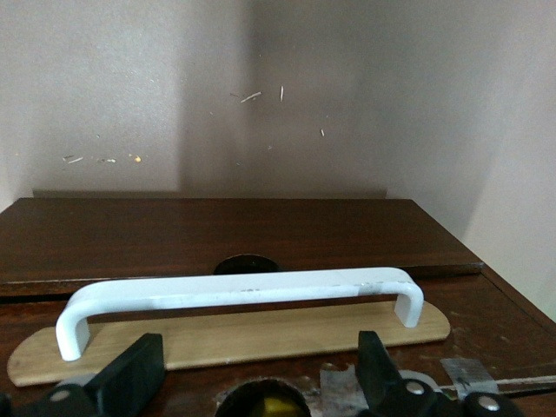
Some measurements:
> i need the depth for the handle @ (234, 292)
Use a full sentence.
The camera is separated from the handle @ (234, 292) by 14.1 centimetres.
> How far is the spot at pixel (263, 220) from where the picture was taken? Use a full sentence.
In this image, the depth of the spot at pixel (263, 220) is roughly 25.3 centimetres.
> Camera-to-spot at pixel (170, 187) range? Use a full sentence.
The spot at pixel (170, 187) sits 27.8 centimetres from the camera.
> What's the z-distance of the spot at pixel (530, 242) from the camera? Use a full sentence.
In this image, the depth of the spot at pixel (530, 242) is roughly 38.7 centimetres.
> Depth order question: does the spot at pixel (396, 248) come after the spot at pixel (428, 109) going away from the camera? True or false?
False
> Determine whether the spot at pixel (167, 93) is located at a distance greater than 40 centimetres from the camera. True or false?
False
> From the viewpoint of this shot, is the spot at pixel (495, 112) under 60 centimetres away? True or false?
True
